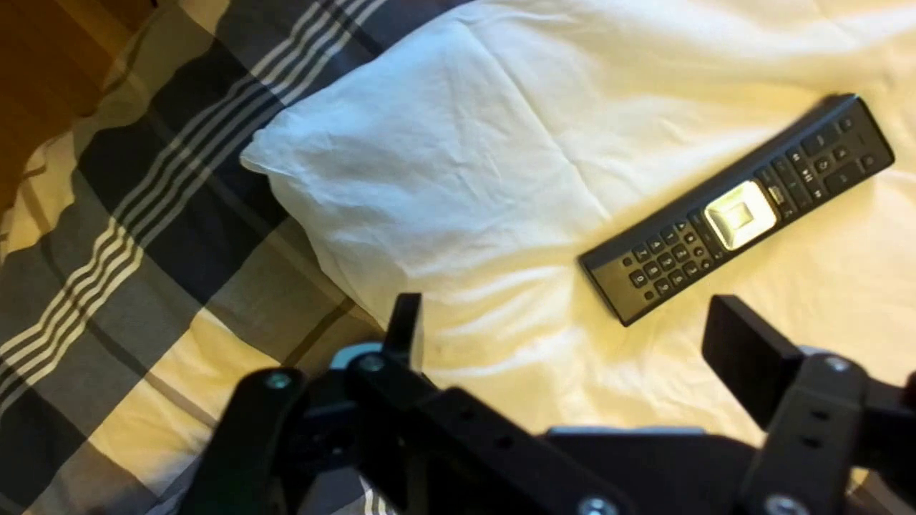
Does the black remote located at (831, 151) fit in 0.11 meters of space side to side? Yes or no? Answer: Yes.
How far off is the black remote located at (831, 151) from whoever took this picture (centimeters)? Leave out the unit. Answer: 31.9
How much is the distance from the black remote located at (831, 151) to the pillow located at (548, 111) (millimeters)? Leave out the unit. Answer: 172
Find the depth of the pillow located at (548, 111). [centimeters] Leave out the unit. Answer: 33.4
